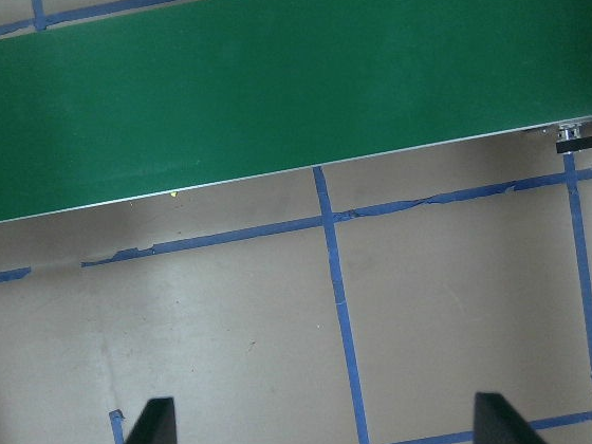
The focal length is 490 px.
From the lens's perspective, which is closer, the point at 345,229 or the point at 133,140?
the point at 133,140

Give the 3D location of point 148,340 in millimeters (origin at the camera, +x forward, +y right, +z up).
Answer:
(495, -151, -121)

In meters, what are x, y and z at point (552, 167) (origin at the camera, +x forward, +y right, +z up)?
(0.482, 0.250, 0.053)

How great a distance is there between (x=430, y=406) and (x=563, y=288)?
0.583ft

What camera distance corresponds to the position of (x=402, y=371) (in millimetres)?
495

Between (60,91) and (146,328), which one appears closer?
(60,91)

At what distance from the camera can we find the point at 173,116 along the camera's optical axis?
407 mm

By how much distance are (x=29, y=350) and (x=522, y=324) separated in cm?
50.2

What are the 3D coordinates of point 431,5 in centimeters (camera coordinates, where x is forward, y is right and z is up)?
(40.4, 11.1, 17.7)

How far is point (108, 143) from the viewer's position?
1.336 ft

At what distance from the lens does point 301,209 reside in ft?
1.59

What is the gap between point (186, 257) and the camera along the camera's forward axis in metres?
0.49

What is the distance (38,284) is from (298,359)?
0.28 metres

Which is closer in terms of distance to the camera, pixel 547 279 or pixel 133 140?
pixel 133 140

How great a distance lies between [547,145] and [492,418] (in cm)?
41.7

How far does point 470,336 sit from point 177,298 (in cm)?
29.8

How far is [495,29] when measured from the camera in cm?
40.4

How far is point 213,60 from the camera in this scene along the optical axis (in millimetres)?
406

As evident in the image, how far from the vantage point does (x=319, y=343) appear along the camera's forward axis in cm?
49.4

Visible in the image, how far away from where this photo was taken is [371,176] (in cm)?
48.4

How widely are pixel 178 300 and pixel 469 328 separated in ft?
0.97
